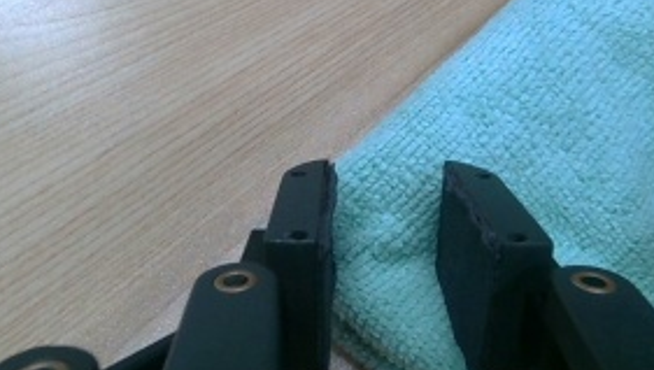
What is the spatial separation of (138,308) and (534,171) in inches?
3.64

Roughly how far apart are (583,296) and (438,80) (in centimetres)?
6.8

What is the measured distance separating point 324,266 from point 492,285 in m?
0.025

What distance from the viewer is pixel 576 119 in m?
0.117

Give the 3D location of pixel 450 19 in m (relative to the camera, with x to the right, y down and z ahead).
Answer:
(0.042, -0.056, 0.172)

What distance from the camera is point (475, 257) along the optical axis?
7.9cm

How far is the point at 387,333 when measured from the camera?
92 mm

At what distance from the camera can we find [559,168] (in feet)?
0.363

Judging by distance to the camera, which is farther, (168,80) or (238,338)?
(168,80)

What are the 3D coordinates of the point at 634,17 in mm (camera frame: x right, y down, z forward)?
(79, -43, 127)

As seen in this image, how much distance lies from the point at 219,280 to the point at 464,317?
41 mm

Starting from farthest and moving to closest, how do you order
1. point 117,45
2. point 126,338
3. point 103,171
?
point 117,45
point 103,171
point 126,338

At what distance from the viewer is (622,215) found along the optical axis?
0.352ft

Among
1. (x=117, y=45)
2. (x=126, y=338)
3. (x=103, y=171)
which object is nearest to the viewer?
(x=126, y=338)

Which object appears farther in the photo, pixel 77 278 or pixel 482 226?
pixel 77 278

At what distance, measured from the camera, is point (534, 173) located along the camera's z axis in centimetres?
10.9

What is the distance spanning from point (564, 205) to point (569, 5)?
2.29 inches

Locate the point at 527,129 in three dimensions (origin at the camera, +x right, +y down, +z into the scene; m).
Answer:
(0.045, -0.013, 0.113)

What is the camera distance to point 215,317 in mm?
66

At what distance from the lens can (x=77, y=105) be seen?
144 millimetres

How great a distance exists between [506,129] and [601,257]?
0.113 feet

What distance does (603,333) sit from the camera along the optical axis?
0.059 metres

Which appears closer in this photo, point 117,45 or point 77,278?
point 77,278
